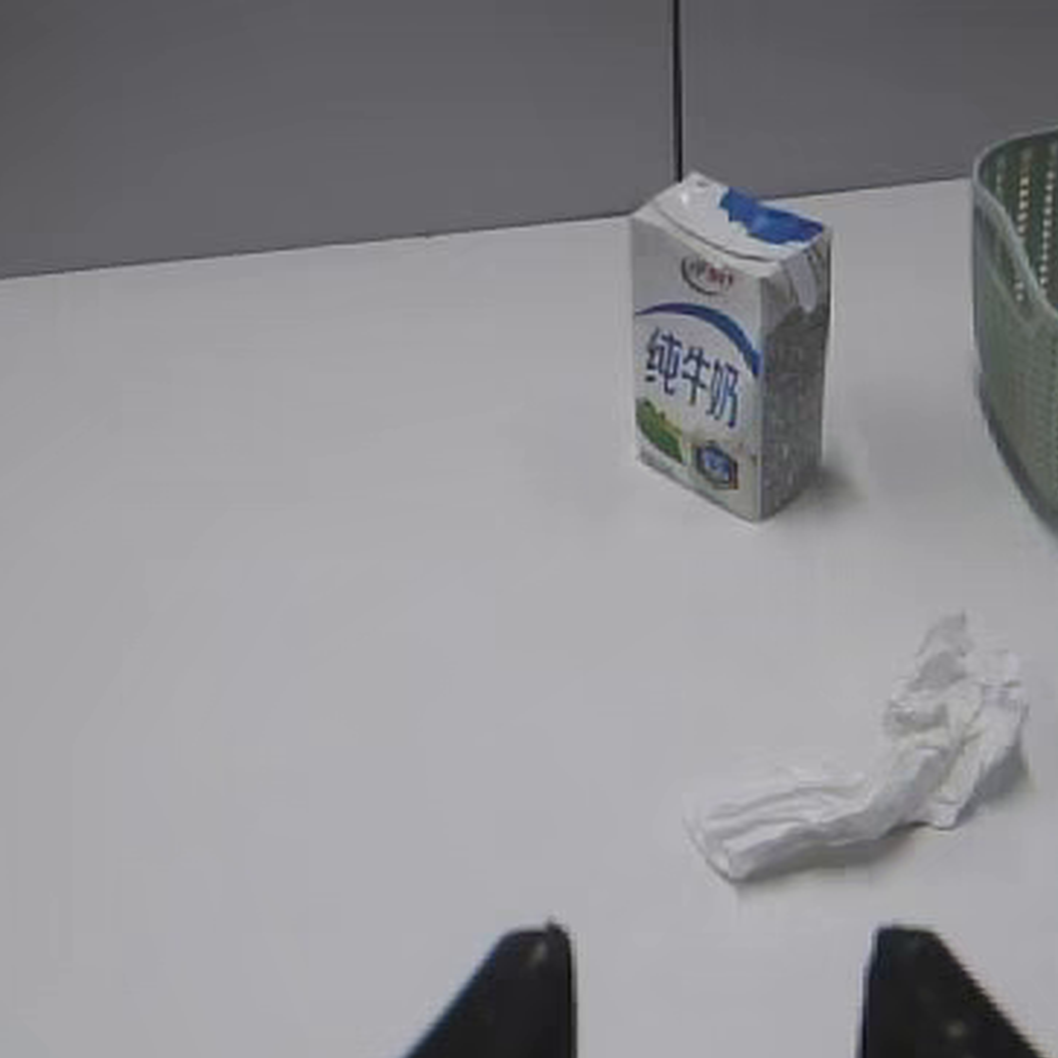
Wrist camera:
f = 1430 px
1. Jaw opening for the milk carton?
[A] 28.8 cm
[B] 58.8 cm
[C] 14.1 cm
[D] 6.9 cm
[D]
2. Judging from the image, how far is the milk carton at (730,275) from the paper at (957,706)?
[A] 8.6 cm
[B] 51.4 cm
[C] 28.3 cm
[D] 15.6 cm
[D]
3. Range to the milk carton?
[A] 22.2 cm
[B] 46.2 cm
[C] 96.4 cm
[B]
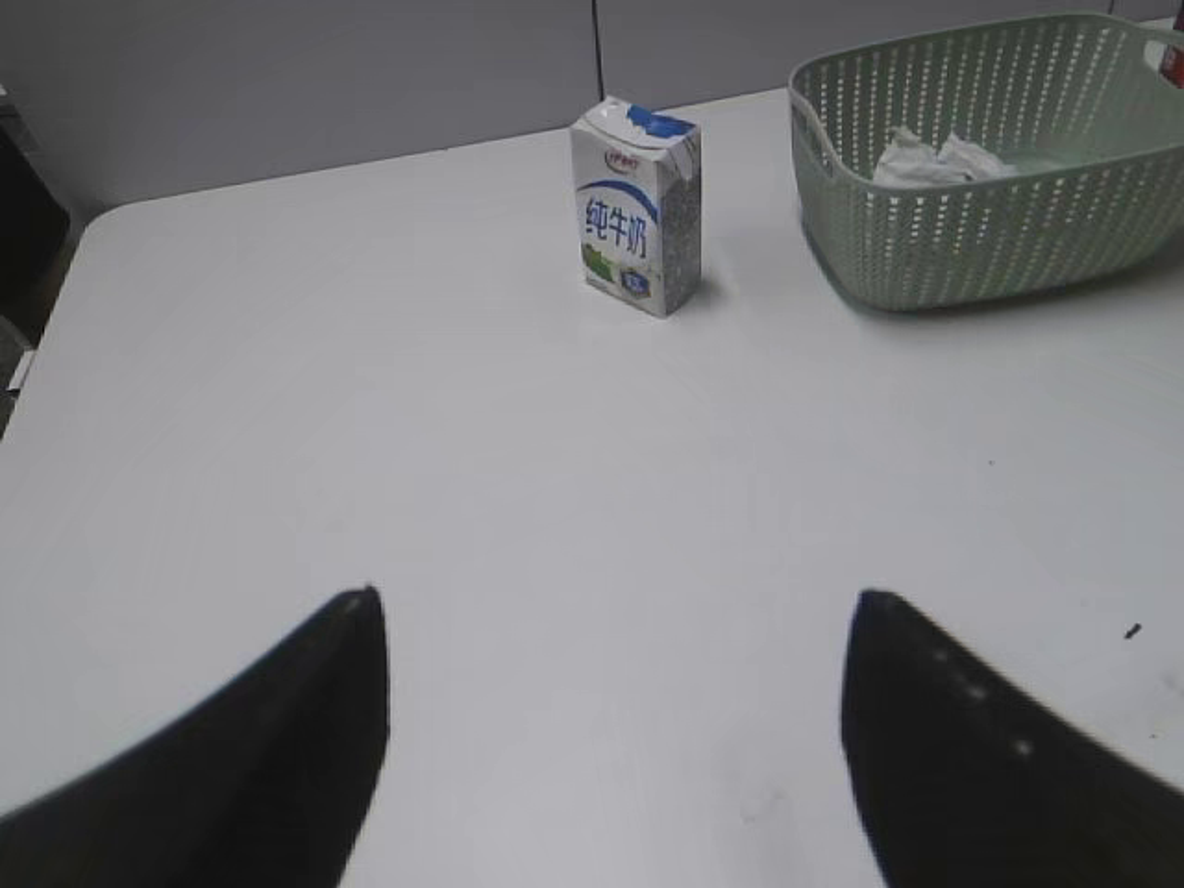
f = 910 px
4. Judging from the image, how far is the milk carton at (635,158) from the basket at (1059,93)?
[A] 31.0 cm
[B] 15.6 cm
[A]
5. Range to the milk carton?
[A] 67.2 cm
[B] 98.6 cm
[C] 45.8 cm
[C]
